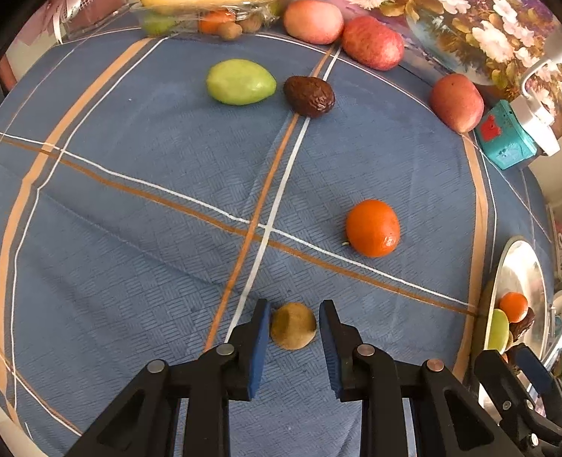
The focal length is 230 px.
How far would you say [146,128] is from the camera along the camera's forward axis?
0.475 feet

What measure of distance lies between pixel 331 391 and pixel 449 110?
307mm

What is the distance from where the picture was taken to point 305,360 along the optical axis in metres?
0.121

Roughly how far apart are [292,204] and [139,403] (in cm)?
13.2

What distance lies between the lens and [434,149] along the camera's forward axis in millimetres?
190

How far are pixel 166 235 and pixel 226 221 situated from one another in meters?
0.038

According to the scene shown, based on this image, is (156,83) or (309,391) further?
(156,83)

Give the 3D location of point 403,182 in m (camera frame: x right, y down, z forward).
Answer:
(0.101, -0.039, 0.169)

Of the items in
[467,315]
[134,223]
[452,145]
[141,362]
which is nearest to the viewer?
[141,362]

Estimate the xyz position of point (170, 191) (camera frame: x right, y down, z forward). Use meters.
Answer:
(-0.070, -0.024, 0.135)

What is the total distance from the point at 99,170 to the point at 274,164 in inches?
5.21

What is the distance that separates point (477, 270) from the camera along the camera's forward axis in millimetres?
163

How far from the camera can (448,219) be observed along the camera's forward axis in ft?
0.555

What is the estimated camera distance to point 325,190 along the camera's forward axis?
0.154 metres

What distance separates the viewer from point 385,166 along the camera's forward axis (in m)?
0.170

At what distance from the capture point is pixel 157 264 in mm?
121

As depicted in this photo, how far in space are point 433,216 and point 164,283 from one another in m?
0.207

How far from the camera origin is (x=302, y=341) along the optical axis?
11.5cm

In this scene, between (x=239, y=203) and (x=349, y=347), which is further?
(x=239, y=203)

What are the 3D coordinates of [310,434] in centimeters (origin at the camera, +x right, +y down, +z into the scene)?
(1.8, 13.3, 10.5)

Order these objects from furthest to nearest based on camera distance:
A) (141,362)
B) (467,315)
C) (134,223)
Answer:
(467,315) → (134,223) → (141,362)

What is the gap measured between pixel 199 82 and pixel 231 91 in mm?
50

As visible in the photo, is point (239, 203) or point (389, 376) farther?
point (239, 203)
